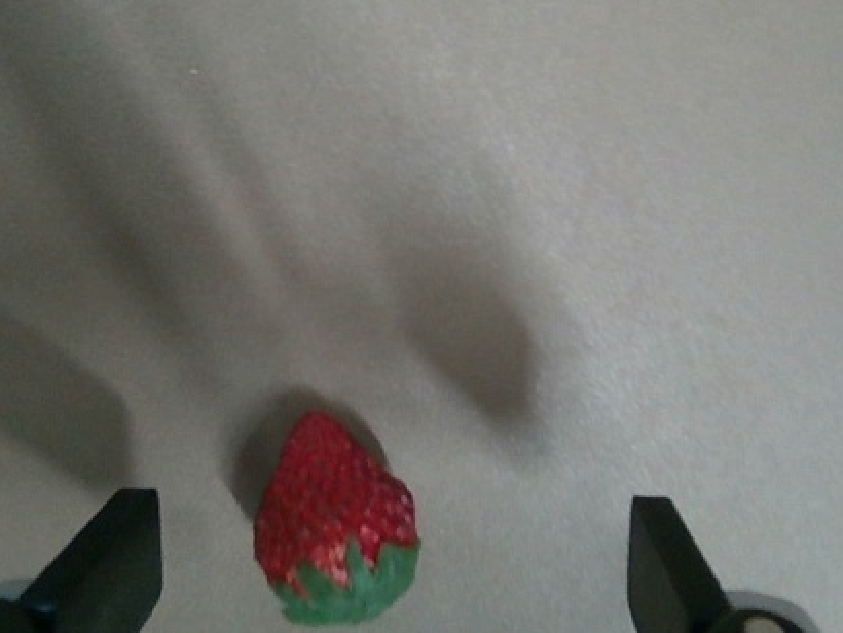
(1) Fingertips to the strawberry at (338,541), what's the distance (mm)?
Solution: 24
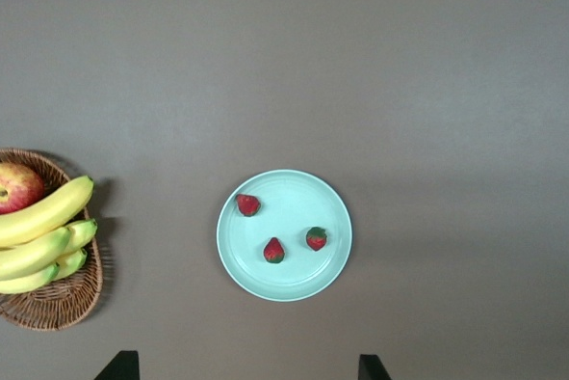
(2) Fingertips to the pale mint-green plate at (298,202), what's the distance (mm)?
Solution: 414
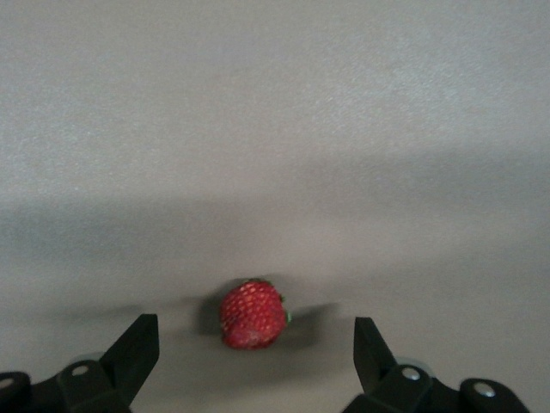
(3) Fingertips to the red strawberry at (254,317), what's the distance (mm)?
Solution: 31
